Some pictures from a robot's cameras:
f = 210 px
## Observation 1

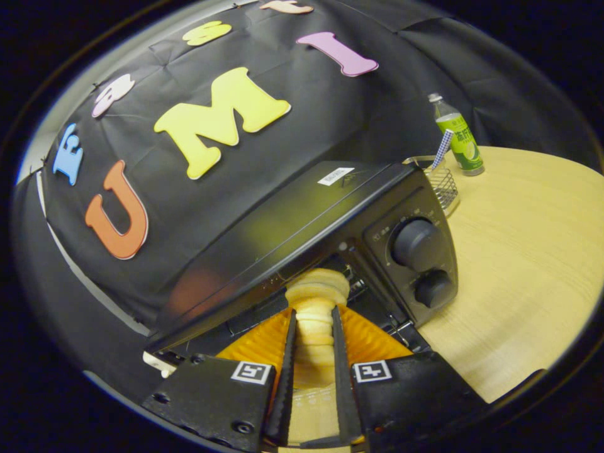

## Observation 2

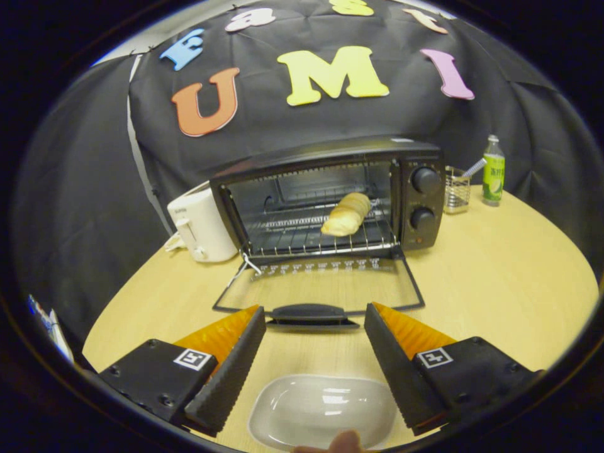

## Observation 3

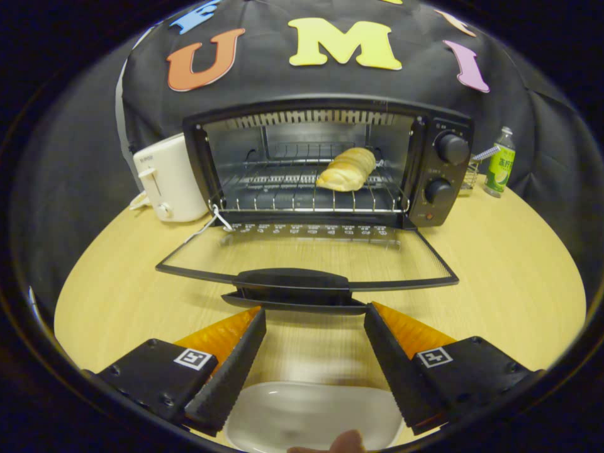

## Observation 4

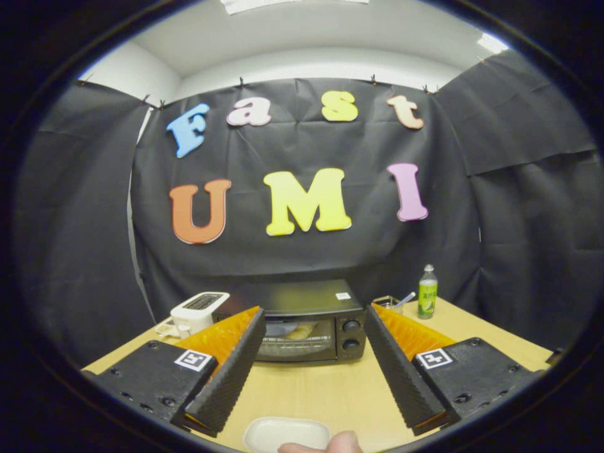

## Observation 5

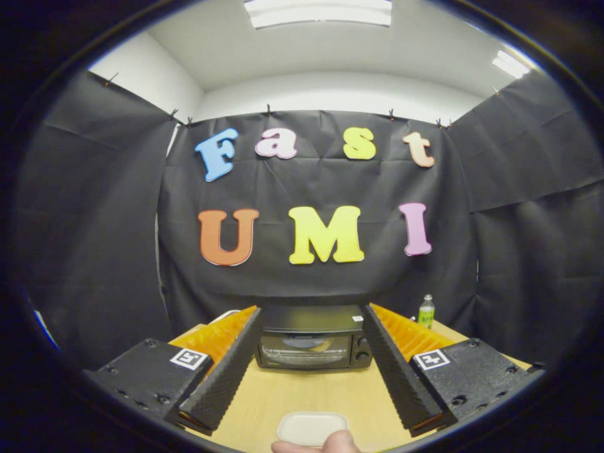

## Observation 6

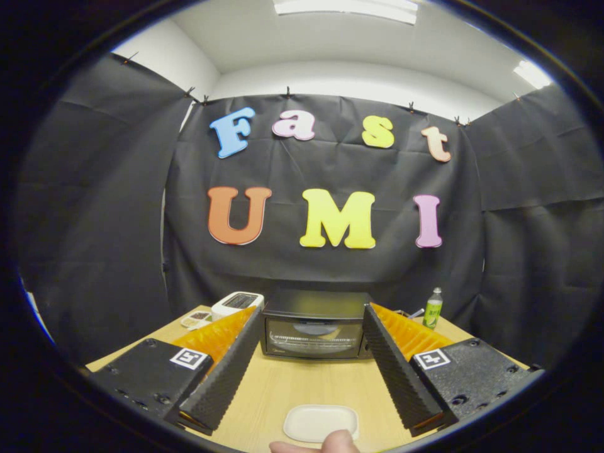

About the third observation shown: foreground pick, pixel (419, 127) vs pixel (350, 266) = pixel (419, 127)
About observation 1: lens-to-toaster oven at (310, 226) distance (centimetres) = 11.4
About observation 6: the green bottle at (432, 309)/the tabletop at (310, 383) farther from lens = green bottle
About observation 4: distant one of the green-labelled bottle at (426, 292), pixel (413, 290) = pixel (413, 290)
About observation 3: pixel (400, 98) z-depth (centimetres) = 43.7
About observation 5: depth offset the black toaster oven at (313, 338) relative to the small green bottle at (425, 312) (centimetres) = -12.7
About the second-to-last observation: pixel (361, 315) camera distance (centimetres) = 54.3
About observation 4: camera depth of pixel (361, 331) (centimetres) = 33.9
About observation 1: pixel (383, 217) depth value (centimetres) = 10.2
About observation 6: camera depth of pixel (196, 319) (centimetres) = 62.6
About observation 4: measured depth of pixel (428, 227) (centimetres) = 80.5
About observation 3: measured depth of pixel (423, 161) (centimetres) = 17.6
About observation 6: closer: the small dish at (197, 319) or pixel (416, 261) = small dish at (197, 319)
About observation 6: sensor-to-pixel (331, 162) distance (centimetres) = 98.0
